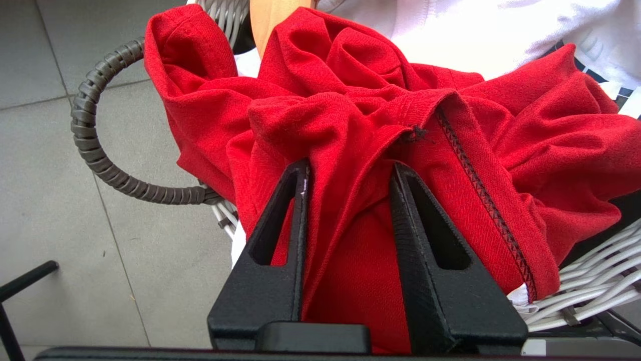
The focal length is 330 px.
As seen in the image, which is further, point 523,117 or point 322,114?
point 523,117

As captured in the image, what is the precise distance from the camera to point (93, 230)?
730mm

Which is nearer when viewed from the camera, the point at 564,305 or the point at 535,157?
the point at 535,157

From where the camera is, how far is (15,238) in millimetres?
791

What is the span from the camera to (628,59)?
17.6 centimetres

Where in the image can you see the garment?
(351,100)

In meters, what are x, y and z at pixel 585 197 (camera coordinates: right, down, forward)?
(0.115, 0.006, 0.138)

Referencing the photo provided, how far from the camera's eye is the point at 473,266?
0.261ft

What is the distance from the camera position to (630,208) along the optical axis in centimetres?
20.3

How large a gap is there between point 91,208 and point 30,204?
0.557ft

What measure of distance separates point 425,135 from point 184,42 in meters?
0.16

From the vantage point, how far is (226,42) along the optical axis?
213mm

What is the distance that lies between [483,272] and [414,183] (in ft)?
0.13

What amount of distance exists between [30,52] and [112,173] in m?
0.66

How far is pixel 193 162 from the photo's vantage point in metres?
0.23

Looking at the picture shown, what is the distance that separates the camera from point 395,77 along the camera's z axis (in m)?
0.18

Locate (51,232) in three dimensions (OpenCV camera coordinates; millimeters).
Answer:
(-626, 115, 760)

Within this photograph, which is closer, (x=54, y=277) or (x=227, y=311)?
(x=227, y=311)
